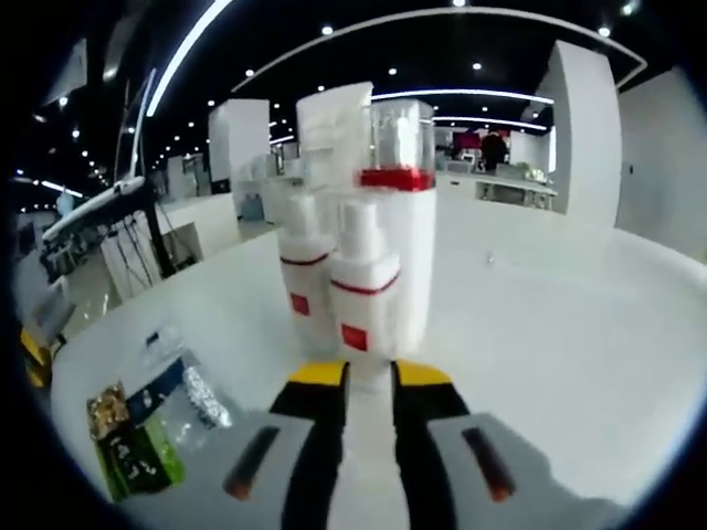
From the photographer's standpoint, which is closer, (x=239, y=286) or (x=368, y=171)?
(x=368, y=171)

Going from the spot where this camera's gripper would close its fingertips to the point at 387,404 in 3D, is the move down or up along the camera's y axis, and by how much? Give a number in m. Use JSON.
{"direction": "down", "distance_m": 0.034}

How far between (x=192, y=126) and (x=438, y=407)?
6.348 metres

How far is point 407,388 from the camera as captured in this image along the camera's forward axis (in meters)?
0.079

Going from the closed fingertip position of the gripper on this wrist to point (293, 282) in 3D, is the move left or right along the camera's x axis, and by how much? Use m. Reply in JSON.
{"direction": "left", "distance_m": 0.055}

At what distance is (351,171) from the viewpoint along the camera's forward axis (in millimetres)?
129

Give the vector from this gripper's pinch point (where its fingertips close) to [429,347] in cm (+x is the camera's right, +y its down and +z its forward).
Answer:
(3.6, 1.3, 3.7)

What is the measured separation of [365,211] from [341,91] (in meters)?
0.090

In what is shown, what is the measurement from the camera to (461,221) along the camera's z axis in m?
0.492

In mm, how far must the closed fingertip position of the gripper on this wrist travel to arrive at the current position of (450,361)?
56

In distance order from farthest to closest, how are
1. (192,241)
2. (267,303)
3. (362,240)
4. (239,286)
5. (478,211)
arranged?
(192,241) → (478,211) → (239,286) → (267,303) → (362,240)

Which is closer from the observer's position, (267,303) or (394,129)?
(394,129)

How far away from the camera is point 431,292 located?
236mm

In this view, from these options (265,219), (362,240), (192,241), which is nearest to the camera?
(362,240)

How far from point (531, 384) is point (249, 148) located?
4.795 metres

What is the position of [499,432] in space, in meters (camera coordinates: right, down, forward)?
(0.039, 0.051, 0.045)

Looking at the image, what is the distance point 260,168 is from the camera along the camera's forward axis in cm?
340.4

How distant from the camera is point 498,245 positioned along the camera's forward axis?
13.72 inches

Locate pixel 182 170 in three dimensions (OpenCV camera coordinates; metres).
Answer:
(-4.274, -2.038, 3.773)

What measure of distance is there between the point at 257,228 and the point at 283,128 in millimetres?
2907

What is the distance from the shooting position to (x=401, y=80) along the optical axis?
3.545 m

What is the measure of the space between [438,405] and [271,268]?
0.952 feet

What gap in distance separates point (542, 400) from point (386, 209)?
0.530 feet

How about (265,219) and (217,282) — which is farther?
(265,219)

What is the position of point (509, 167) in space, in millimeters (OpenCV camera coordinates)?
(2005, -1291, 2632)

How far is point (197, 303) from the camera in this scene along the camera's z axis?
0.224 metres

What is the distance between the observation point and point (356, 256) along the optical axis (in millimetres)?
97
